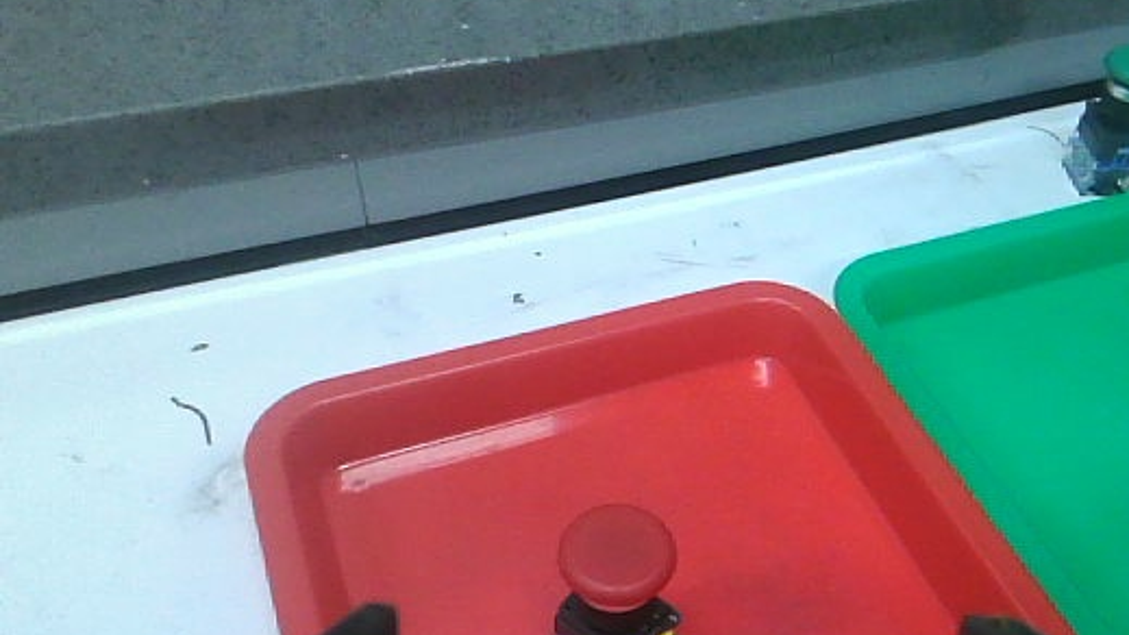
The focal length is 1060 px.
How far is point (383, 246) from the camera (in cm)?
55.0
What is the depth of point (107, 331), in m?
0.496
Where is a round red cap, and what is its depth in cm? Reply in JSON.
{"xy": [616, 555], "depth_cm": 33.9}
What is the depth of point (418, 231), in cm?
56.1
